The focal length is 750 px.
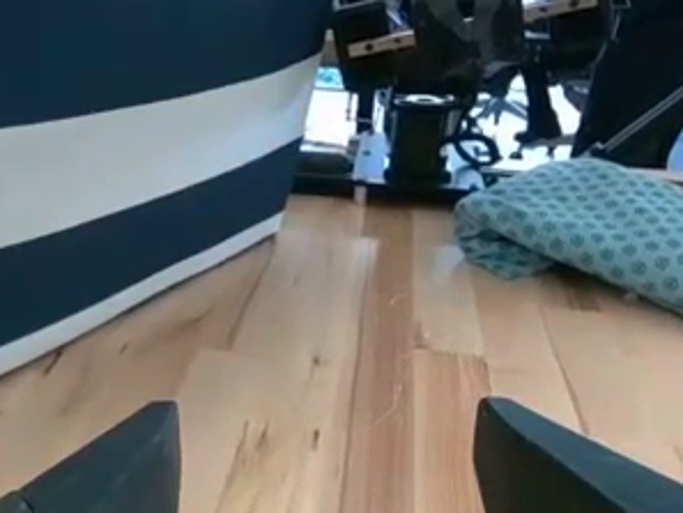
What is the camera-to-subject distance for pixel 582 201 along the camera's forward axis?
0.612 metres

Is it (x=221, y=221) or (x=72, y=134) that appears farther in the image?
(x=221, y=221)

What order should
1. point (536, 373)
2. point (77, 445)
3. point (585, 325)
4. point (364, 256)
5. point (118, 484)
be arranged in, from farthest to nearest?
point (364, 256) → point (585, 325) → point (536, 373) → point (77, 445) → point (118, 484)

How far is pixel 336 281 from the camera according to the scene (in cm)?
56.3

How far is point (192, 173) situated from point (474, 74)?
0.684 ft

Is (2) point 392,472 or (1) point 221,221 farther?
(1) point 221,221

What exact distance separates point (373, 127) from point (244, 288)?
1.140 feet

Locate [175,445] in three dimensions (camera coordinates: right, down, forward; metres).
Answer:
(-0.022, 0.025, 0.097)

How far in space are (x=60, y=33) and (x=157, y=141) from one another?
0.350 feet

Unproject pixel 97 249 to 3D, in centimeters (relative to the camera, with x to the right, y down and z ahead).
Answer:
(-14.7, -0.4, 43.7)

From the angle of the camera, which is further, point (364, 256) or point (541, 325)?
point (364, 256)

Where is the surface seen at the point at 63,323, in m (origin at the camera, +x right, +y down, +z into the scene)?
(-0.170, 0.040, 0.438)

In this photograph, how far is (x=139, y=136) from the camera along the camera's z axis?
421 mm

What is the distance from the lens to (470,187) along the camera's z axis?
0.737m

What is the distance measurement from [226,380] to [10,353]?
126mm

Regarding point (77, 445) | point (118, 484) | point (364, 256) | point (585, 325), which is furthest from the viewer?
point (364, 256)

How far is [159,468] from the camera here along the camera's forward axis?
8.7 cm

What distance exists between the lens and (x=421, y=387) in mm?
434

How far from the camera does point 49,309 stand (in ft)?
1.387

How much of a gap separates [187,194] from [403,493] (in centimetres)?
25.0

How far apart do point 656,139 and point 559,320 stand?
1.055 ft

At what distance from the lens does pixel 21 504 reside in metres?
0.068

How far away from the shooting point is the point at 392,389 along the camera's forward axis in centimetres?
43.2
